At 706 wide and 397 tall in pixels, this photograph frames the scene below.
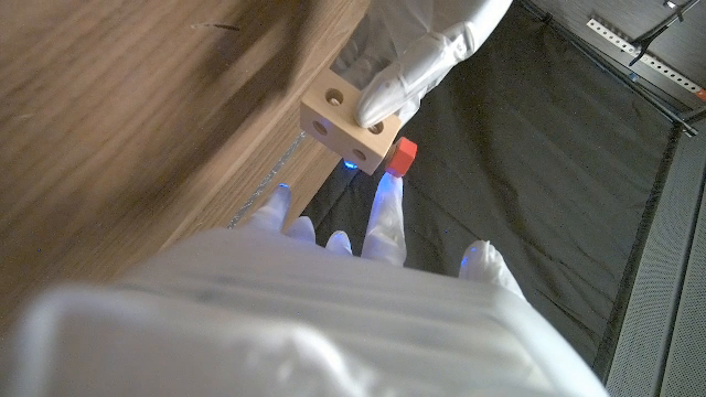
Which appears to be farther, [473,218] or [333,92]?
[473,218]

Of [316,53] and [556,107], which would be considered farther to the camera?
[556,107]

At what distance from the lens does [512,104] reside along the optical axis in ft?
2.531

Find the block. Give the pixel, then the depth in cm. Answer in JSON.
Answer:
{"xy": [344, 119], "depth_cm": 15.9}

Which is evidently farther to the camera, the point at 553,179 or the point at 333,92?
the point at 553,179

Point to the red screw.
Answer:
[403, 157]

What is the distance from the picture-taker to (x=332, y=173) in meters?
0.634

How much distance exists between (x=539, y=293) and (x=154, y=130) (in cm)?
80.7

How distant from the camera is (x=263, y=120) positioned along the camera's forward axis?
10.46 inches

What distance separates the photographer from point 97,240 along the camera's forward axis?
17.5 centimetres

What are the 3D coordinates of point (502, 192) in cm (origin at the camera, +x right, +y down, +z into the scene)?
(40.8, -3.8, 69.0)

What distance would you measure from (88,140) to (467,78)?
87.4cm

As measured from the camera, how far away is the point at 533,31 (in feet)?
2.809

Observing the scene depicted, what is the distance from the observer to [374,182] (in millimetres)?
643

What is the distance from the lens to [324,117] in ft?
0.515

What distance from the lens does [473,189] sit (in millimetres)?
678

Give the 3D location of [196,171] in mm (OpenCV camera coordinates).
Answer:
(-145, -30, 222)

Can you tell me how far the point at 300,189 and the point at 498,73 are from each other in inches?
29.06

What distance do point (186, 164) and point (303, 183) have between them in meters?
0.296
